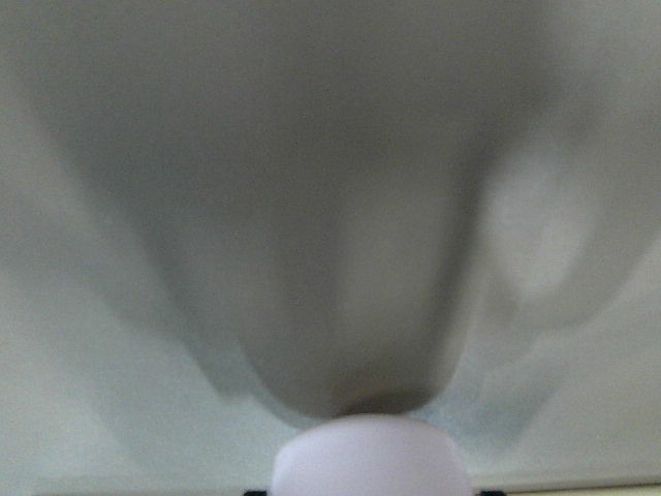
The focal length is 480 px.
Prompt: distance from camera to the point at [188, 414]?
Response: 0.156 meters

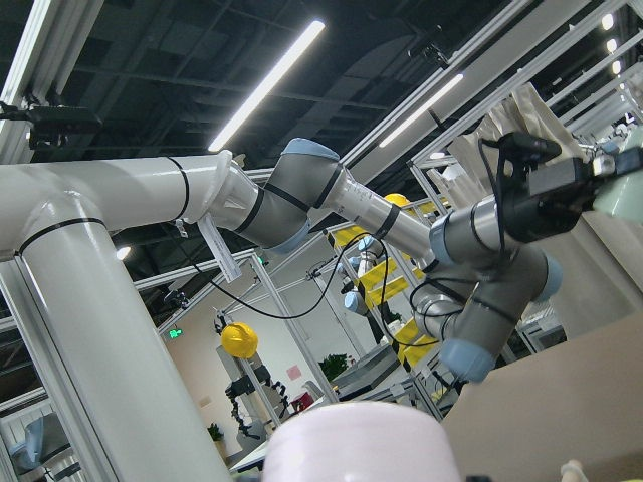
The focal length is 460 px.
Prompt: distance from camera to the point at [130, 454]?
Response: 0.602 meters

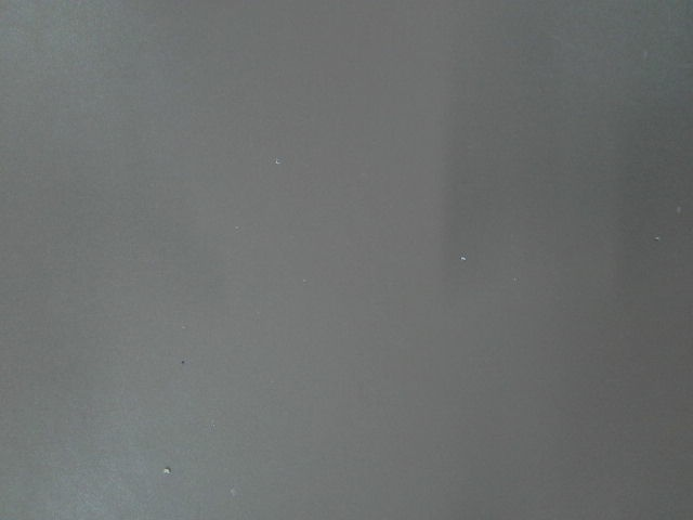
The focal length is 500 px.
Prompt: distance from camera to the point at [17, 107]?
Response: 0.274 meters

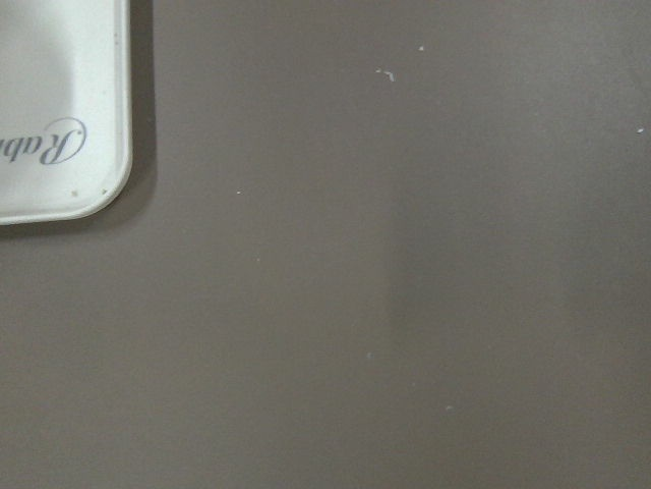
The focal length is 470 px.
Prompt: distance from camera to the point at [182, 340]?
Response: 0.251 meters

